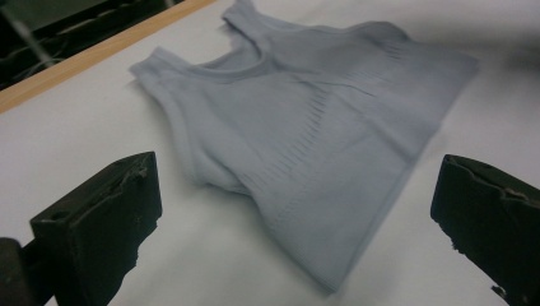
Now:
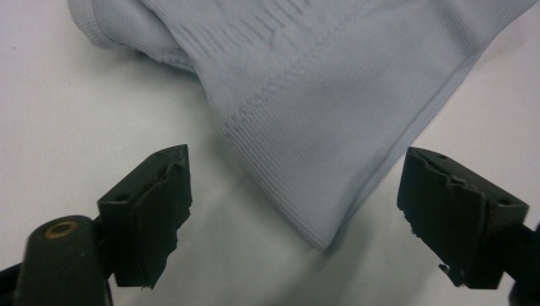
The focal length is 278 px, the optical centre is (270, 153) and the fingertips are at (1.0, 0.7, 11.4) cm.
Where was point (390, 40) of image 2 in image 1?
[358, 162]
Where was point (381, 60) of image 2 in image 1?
[354, 174]
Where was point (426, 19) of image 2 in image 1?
[377, 146]
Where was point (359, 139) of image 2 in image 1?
[348, 223]
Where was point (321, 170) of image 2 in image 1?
[328, 244]
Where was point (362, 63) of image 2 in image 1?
[343, 178]
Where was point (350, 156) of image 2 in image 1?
[345, 234]
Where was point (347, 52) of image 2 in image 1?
[333, 174]
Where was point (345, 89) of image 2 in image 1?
[336, 195]
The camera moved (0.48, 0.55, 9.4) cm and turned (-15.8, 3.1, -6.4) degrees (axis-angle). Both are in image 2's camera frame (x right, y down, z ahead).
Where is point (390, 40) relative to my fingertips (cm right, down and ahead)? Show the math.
Match in image 1: (358, 162)
Lens distortion: small
Without the rotation = (358, 162) rotated by (15.8, -3.1, 6.4) degrees = (346, 94)
Disparity in y = 94 - 40 = 54 px
Pixels from centre = 94 - 153 = -59 px
Depth = (focal length · move down - pixels from centre · move ahead) / disparity = (278 · 0.55 - (-59) · 9.4) / 54 = (152.9 - (-554.6)) / 54 = 707.5 / 54 = 13.1 cm
Right of the camera = (x - centre x) · depth / focal length = (390 - 270) · 13.1 / 278 = 5.7 cm
Down from the camera = (y - centre y) · depth / focal length = (40 - 153) · 13.1 / 278 = -5.3 cm
Offset = (right, down, depth) - fingertips = (5.7, -5.3, 13.1) - (1.0, 0.7, 11.4) = (4.7, -6.0, 1.7) cm
If I closed now, would that point be between the fingertips? no
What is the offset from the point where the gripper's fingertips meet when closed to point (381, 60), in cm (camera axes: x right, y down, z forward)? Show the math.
Match in image 1: (354, 174)
Lens distortion: small
Without the rotation = (354, 174) rotated by (15.8, -3.1, 6.4) degrees = (340, 105)
Disparity in y = 105 - 60 = 45 px
Pixels from centre = 105 - 153 = -48 px
Depth = (focal length · move down - pixels from centre · move ahead) / disparity = (278 · 0.55 - (-48) · 9.4) / 45 = (152.9 - (-451.2)) / 45 = 604.1 / 45 = 13.4 cm
Right of the camera = (x - centre x) · depth / focal length = (381 - 270) · 13.4 / 278 = 5.4 cm
Down from the camera = (y - centre y) · depth / focal length = (60 - 153) · 13.4 / 278 = -4.5 cm
Offset = (right, down, depth) - fingertips = (5.4, -4.5, 13.4) - (1.0, 0.7, 11.4) = (4.4, -5.2, 2.0) cm
If I closed now, would that point be between the fingertips? no
